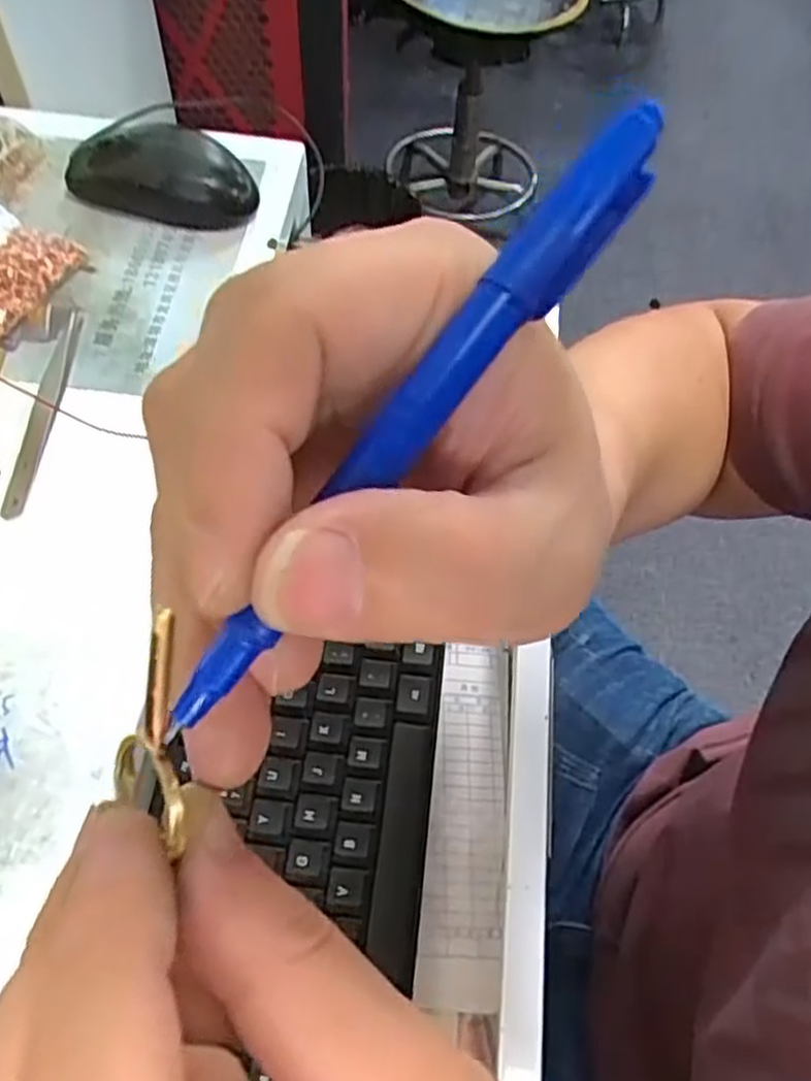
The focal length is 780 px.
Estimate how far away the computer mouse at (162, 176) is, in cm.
44.6
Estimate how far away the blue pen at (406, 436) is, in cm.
13.1
